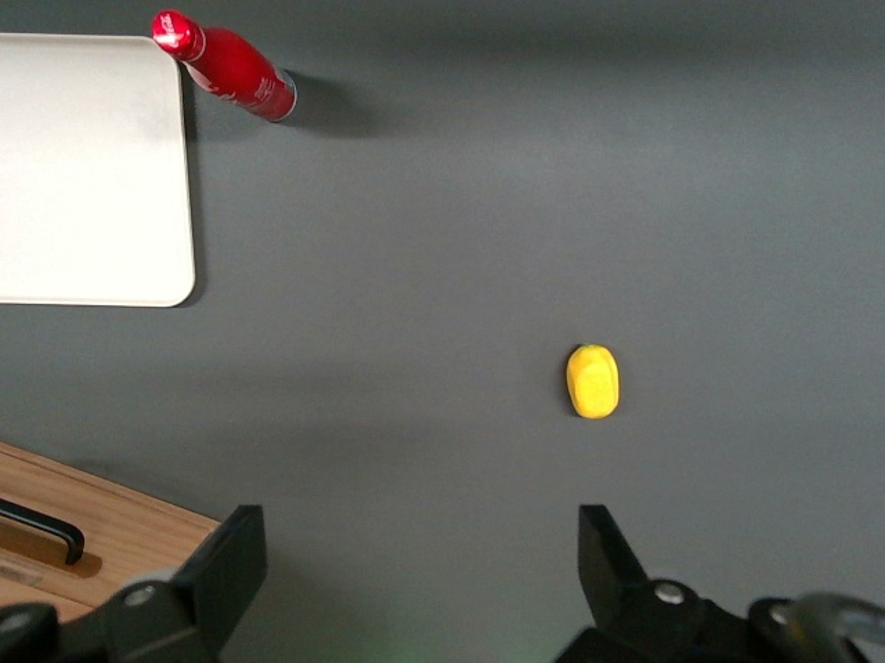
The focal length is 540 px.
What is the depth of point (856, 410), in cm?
58.6
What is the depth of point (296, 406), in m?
0.594
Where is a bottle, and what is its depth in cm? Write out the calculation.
Pixel: (226, 65)
Endpoints: (207, 89), (240, 38)
Size in pixels = √((240 - 207)² + (89 - 38)²) = 61 px
Real size ≈ 4.8 cm
Depth = focal length × real size / size in pixels = 540 × 4.8 / 61 = 42.5 cm
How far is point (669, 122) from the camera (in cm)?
52.9
